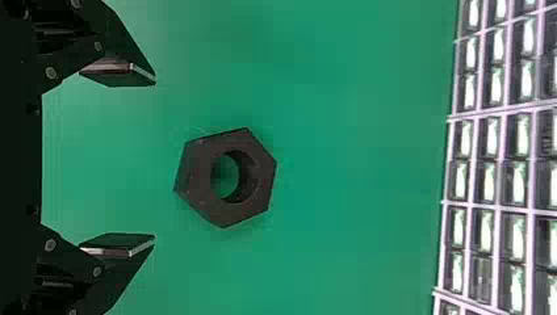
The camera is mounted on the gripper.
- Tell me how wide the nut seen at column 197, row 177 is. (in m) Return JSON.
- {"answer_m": 0.098}
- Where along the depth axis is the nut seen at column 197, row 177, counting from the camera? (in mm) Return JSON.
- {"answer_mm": 250}
